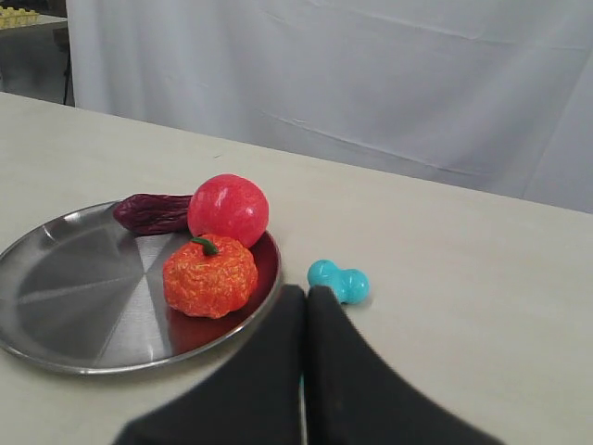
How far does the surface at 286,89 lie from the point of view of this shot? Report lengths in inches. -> Depth: 41 inches.
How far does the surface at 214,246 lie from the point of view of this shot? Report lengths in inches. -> Depth: 15 inches.
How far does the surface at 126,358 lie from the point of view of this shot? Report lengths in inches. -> Depth: 14 inches.
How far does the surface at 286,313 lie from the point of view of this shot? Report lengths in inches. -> Depth: 4 inches.
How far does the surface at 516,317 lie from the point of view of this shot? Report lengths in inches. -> Depth: 17 inches.
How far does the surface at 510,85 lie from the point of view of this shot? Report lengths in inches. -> Depth: 36 inches.
